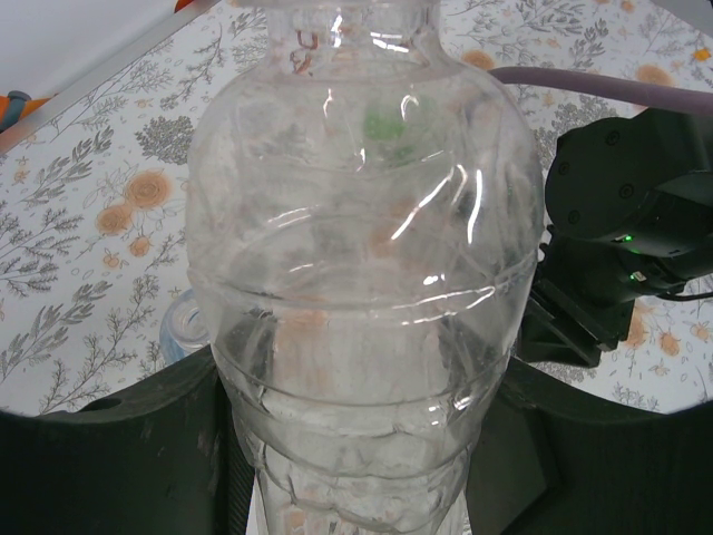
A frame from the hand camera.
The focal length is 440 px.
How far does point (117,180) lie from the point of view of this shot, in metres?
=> Close to 0.416 metres.
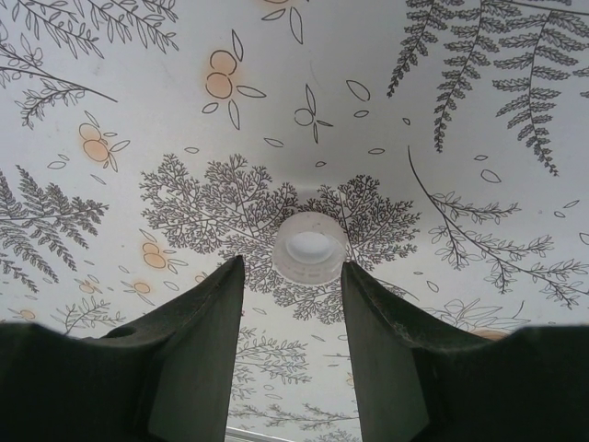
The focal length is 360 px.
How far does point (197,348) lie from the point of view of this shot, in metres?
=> Close to 0.079 metres.
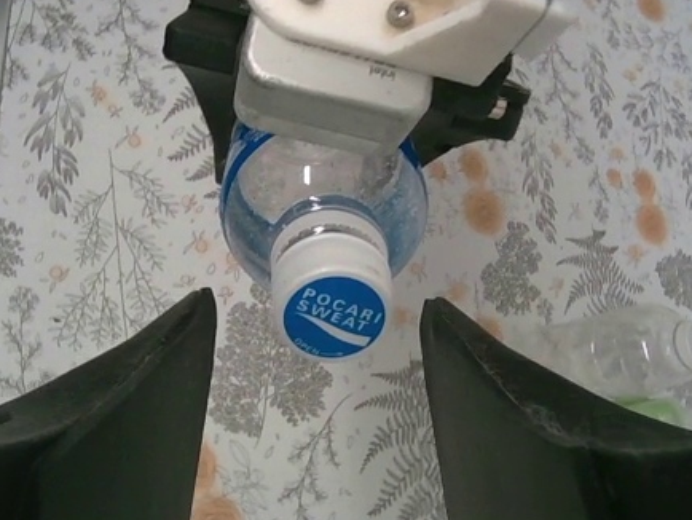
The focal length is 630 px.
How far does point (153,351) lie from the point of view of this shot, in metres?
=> Close to 0.105 metres.
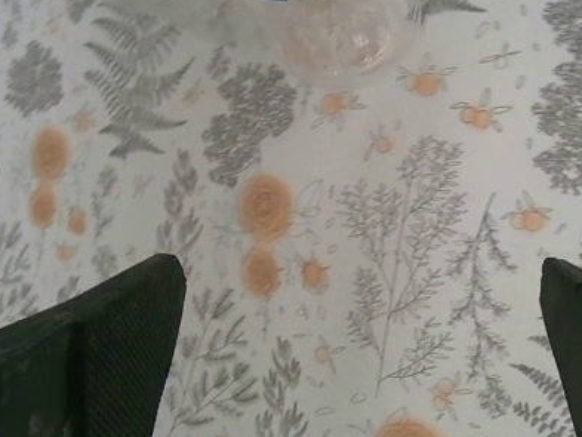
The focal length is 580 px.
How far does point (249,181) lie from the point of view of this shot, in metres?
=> Close to 0.378 metres.
